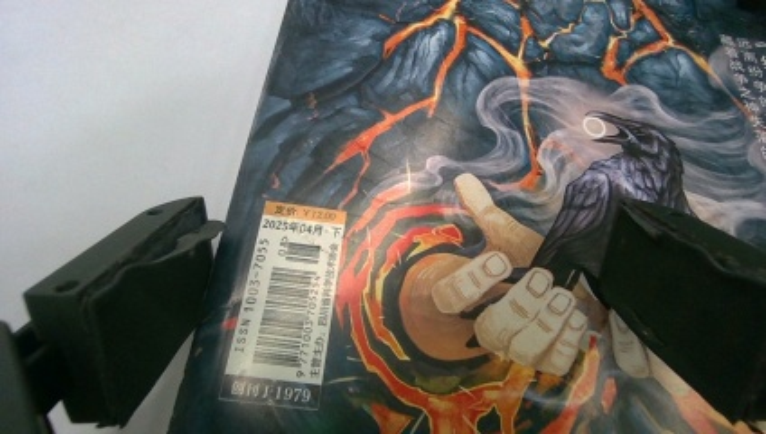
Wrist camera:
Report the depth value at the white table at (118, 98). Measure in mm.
108 mm
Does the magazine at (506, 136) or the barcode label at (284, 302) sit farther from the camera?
the magazine
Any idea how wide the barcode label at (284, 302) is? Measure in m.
0.018 m
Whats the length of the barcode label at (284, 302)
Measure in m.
0.040 m
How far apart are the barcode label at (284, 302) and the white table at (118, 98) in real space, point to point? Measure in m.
0.079 m
